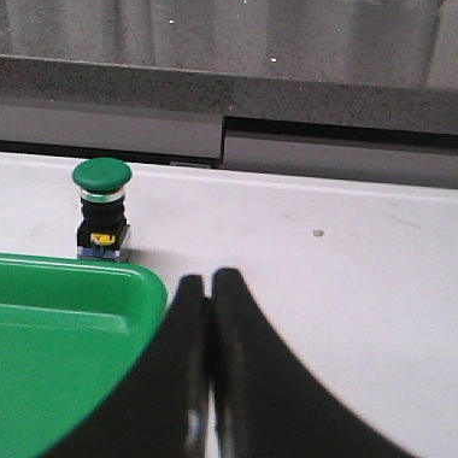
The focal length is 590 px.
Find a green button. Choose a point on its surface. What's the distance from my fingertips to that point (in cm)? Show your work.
Where the fingertips would meet: pixel (220, 317), depth ≈ 11.7 cm
Green button: pixel (103, 174), depth ≈ 38.2 cm
Ahead = object depth − fingertip depth = 38.2 − 11.7 = 26.5 cm
Right of the fingertips ≈ -6.9 cm
Down from the fingertips ≈ -1.9 cm
Distance = √(ahead² + right² + down²) = √(26.5² + (-6.9)² + (-1.9)²) = 27.4 cm
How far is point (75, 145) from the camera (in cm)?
57.2
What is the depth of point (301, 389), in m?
0.073
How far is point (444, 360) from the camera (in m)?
0.355
